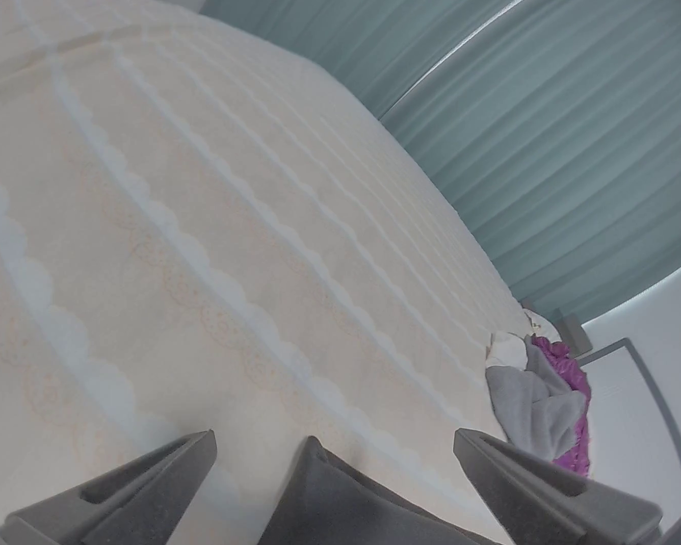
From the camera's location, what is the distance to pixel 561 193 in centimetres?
111.9

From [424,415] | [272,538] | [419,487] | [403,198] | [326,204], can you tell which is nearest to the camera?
[272,538]

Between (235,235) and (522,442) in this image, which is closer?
(235,235)

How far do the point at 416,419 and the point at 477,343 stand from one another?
244 mm

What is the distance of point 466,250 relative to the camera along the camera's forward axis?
2.462 feet

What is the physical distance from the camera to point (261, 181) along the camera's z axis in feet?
0.72

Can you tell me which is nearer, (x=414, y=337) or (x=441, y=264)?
(x=414, y=337)

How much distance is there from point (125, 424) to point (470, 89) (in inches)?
62.66

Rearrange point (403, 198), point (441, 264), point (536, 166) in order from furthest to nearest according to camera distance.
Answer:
point (536, 166) > point (403, 198) > point (441, 264)

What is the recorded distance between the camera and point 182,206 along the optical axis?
147 mm

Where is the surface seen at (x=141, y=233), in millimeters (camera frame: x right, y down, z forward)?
(-104, -23, 119)

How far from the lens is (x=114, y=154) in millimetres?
130

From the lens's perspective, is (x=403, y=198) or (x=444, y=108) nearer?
(x=403, y=198)

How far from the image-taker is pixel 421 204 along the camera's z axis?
0.61 metres

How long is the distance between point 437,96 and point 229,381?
5.015 feet

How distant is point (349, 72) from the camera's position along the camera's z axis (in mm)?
1283

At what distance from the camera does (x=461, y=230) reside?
908 mm

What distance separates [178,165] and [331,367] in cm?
17.2

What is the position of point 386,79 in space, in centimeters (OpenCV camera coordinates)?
(23.8, -101.9, 123.5)

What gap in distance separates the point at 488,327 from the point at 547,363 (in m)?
0.13

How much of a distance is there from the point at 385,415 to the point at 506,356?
1.055ft

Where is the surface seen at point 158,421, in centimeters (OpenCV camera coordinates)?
(-7.2, 5.6, 8.0)

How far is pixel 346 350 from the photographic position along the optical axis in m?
0.17
